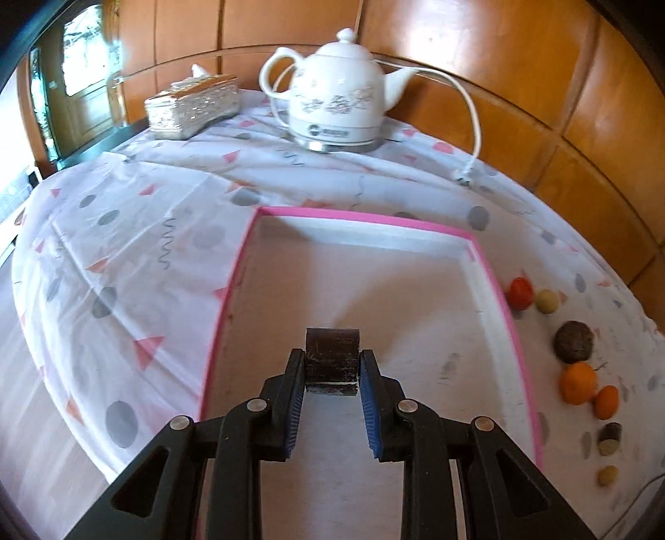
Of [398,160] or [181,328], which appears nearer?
[181,328]

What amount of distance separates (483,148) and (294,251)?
39.6cm

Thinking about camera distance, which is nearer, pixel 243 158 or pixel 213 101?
pixel 243 158

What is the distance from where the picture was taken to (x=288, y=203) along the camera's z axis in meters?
0.238

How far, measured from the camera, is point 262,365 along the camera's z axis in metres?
0.140

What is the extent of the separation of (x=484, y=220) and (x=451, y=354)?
189 mm

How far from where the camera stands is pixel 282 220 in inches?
7.47

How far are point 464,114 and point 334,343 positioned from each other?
1.440 ft

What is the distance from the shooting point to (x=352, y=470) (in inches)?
4.33

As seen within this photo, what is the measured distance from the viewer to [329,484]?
4.11 inches

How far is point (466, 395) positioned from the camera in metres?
0.141

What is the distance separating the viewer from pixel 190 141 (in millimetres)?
324

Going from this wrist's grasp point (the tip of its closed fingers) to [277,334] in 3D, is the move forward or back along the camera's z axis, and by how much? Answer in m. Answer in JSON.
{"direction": "forward", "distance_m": 0.022}

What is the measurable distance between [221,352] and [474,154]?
0.363m

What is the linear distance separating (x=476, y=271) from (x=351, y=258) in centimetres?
10.6

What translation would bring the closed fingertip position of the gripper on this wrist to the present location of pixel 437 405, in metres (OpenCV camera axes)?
(0.066, 0.037, 0.006)

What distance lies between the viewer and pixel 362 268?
0.634 feet

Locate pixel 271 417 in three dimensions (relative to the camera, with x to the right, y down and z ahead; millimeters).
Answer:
(-19, 40, 72)

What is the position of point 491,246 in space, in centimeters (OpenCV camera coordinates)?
(18.4, -4.9, 24.6)

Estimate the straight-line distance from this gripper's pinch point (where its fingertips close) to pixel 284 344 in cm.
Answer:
3.4

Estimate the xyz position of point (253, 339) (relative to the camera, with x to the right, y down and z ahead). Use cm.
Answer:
(-4.7, 3.0, 14.9)

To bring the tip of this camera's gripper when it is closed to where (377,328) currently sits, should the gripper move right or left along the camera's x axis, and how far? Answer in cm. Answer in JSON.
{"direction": "right", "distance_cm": 3.1}

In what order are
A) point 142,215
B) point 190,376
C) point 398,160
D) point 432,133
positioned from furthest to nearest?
point 432,133
point 398,160
point 142,215
point 190,376

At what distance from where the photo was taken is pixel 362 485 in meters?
0.105

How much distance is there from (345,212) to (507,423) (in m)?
0.200

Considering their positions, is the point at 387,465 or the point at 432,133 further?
the point at 432,133

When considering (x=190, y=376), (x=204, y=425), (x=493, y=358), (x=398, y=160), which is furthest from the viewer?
(x=398, y=160)
